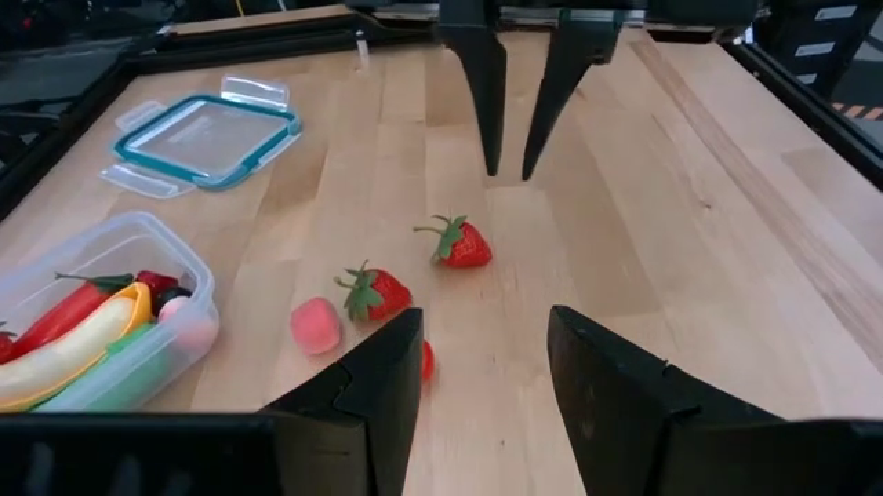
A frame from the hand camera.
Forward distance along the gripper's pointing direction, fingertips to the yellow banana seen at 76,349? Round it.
approximately 12 centimeters
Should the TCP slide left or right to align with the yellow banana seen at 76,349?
left
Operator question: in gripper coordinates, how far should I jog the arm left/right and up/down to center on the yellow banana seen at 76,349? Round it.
left 22 centimeters / down 8 centimeters
